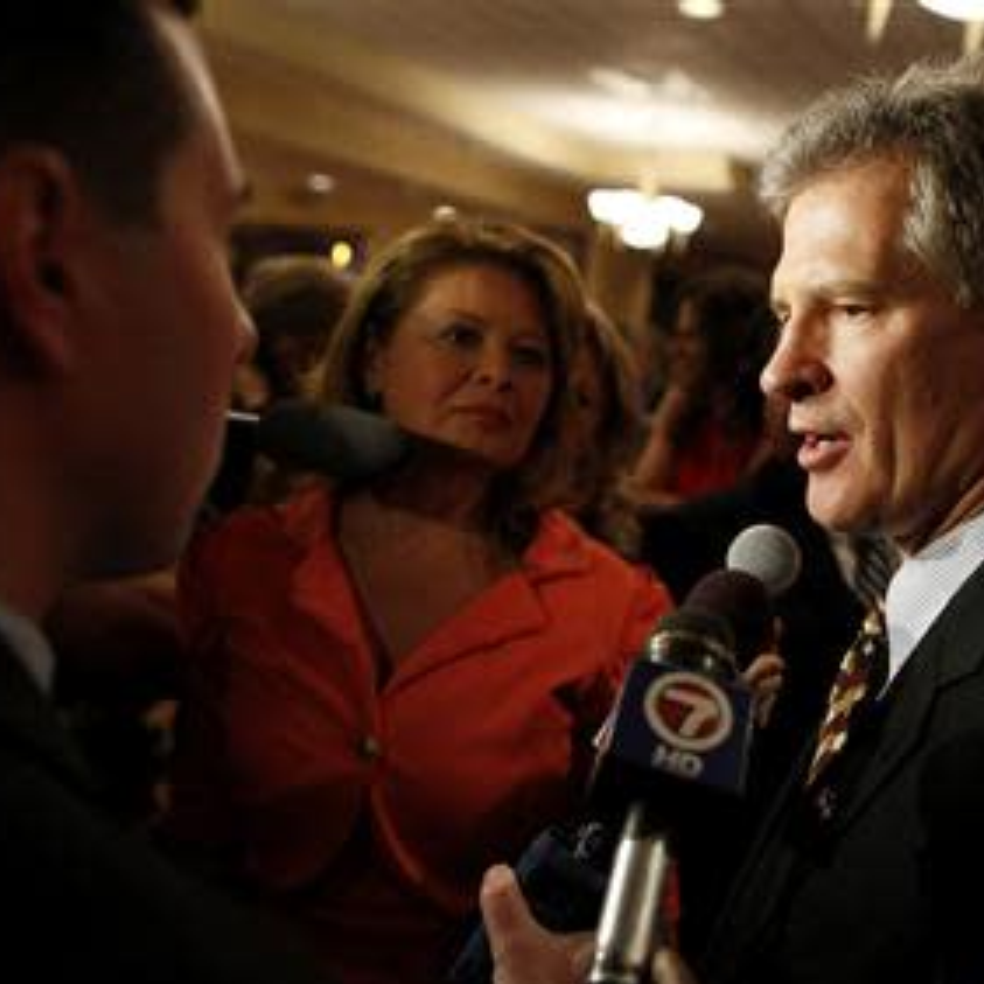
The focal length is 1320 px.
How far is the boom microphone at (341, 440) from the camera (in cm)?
166.8
